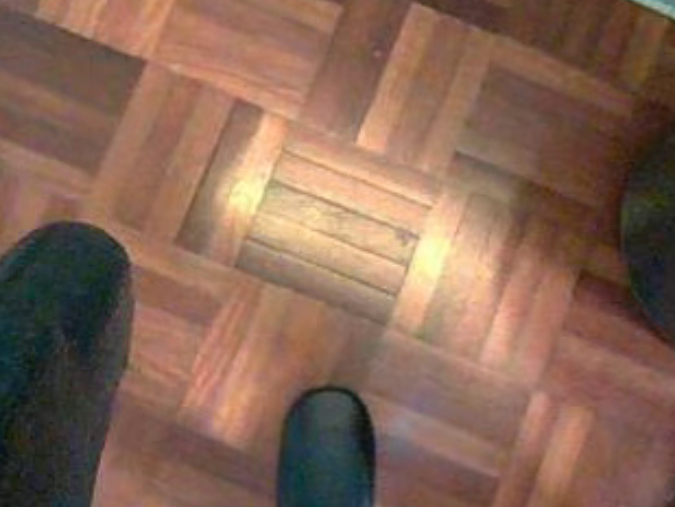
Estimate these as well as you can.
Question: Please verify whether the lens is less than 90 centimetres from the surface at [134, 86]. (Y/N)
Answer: Y

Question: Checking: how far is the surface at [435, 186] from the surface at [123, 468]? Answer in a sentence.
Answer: Between the surface at [435, 186] and the surface at [123, 468], the distance is 31.2 centimetres.

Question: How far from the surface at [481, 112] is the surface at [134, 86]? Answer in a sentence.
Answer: distance from the surface at [134, 86] to the surface at [481, 112] is roughly 26.6 centimetres

